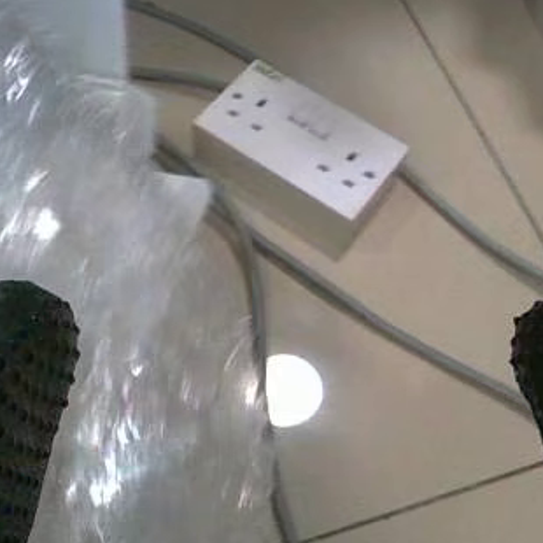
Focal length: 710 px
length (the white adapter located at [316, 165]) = 14.3 cm
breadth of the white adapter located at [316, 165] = 9.5 cm
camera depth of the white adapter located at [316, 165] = 50.3 cm
